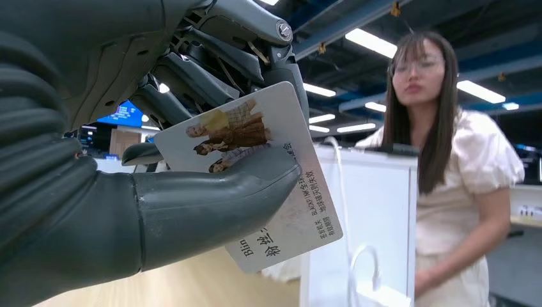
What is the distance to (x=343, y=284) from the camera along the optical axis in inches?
13.99
